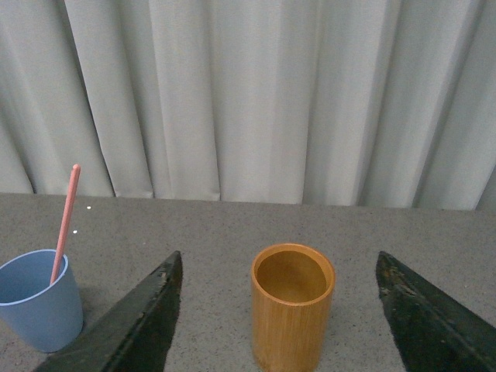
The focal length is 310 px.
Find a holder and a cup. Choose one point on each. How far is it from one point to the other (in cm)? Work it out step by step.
Holder: at (294, 305), depth ~ 28.8 cm
Cup: at (38, 298), depth ~ 31.5 cm
Difference in the image plane ~ 26.0 cm
Depth difference = 31.5 - 28.8 = 2.7 cm
Distance = sqrt(difference in the image plane**2 + depth difference**2) = sqrt(26.0**2 + 2.7**2) = 26.1 cm
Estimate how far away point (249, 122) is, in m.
0.56
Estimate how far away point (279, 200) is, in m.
0.63
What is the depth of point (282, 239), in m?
0.54
